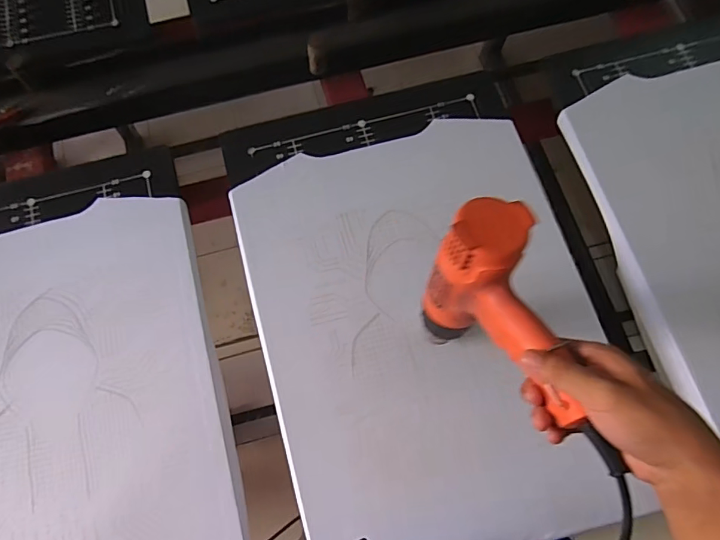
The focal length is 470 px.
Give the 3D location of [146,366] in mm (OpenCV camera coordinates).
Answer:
(-263, 118, 546)

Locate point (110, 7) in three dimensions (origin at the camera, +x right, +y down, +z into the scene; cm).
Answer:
(-39.7, -41.6, 73.4)

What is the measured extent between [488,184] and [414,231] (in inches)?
4.83

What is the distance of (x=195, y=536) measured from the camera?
48.5 cm

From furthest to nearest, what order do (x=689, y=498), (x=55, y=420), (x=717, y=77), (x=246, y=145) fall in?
1. (x=717, y=77)
2. (x=246, y=145)
3. (x=55, y=420)
4. (x=689, y=498)

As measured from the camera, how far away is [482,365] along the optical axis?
544 millimetres

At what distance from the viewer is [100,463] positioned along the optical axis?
0.507 meters

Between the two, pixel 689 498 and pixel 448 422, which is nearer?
pixel 689 498

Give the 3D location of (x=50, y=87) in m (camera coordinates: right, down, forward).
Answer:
(-0.448, -0.264, 0.655)

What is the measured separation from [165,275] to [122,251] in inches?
2.82

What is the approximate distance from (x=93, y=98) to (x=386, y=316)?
54.5cm

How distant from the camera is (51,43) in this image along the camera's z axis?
26.04 inches

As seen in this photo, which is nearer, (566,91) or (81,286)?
(81,286)

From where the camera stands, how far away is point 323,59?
677 mm

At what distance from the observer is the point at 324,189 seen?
2.072 ft

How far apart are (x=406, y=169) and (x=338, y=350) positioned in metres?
0.273

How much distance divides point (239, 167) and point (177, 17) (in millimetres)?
306

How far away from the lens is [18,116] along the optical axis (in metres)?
0.644

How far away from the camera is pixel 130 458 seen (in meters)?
0.512

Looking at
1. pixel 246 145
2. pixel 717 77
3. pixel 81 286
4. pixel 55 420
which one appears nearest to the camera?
pixel 55 420

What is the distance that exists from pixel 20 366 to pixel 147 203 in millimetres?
259

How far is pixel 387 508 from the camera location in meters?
0.509

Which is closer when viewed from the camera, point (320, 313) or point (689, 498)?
point (689, 498)
